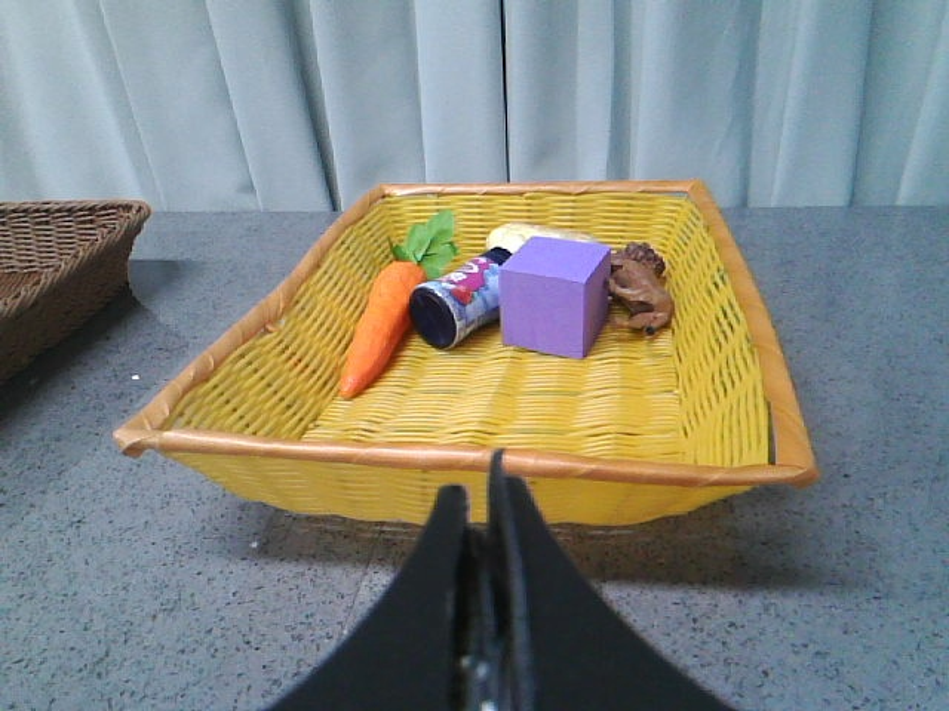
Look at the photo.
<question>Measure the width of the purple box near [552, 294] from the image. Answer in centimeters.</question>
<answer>8 cm.</answer>
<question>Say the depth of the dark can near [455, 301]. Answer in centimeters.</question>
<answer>49 cm.</answer>
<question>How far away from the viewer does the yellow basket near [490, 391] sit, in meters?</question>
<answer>0.46 m.</answer>
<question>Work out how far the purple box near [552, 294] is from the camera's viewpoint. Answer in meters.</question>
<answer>0.47 m.</answer>
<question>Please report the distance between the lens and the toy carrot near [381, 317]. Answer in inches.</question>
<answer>20 in.</answer>
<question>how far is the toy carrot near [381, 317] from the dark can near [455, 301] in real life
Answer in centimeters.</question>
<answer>5 cm.</answer>
